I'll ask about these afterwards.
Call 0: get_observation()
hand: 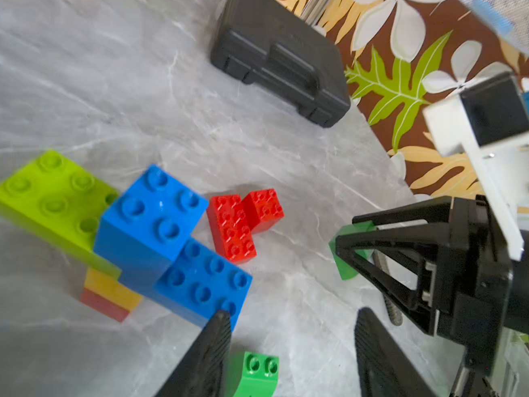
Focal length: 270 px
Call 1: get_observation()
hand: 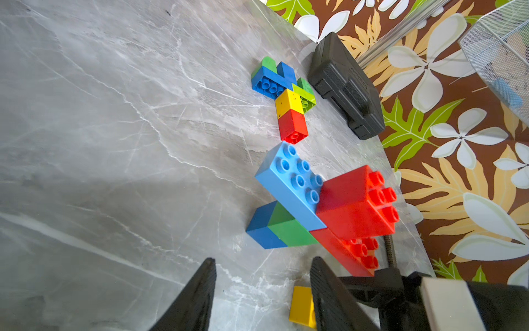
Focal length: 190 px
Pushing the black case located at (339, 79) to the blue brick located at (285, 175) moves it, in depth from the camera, closer
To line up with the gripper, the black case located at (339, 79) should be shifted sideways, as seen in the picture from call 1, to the left.
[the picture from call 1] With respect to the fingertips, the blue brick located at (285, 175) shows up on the right side of the frame.
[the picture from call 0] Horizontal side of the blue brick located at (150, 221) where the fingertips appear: right
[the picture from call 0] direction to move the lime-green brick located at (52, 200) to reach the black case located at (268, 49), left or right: right
